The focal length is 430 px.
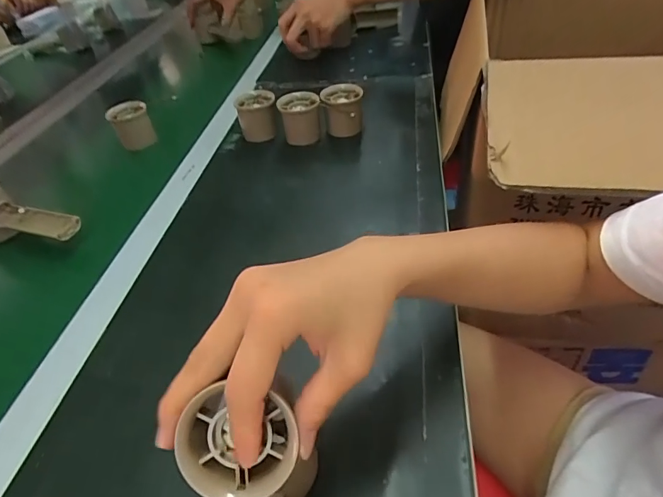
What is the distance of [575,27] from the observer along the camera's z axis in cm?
65.9

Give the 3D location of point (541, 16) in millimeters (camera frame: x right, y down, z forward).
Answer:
(318, -352, 645)

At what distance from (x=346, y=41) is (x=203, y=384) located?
29.64 inches

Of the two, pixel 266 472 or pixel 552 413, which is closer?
pixel 266 472

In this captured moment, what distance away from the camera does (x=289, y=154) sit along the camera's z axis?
570 mm

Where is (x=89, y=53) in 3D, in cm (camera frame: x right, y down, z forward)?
(-63.4, -51.3, 111.8)

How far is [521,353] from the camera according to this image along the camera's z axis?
0.48 m

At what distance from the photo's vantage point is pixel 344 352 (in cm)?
20.3

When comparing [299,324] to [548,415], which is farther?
[548,415]

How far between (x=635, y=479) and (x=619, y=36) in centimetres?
64.4

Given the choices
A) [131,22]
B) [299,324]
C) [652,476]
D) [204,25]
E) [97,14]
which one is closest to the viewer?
[299,324]

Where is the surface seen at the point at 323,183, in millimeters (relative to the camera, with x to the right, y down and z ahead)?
(-10, -85, 554)

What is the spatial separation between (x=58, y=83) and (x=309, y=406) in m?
1.38

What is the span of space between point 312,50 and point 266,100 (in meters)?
0.26

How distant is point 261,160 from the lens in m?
0.55

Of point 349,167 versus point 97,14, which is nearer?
point 349,167

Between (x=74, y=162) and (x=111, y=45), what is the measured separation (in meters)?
0.75

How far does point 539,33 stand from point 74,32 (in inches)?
41.81

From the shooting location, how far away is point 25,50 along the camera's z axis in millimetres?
1091

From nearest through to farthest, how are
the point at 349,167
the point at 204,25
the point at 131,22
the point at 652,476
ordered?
the point at 652,476
the point at 349,167
the point at 204,25
the point at 131,22

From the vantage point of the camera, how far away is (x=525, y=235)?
30.5cm

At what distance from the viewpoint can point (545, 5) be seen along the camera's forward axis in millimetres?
644

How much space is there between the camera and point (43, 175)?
1.72 metres
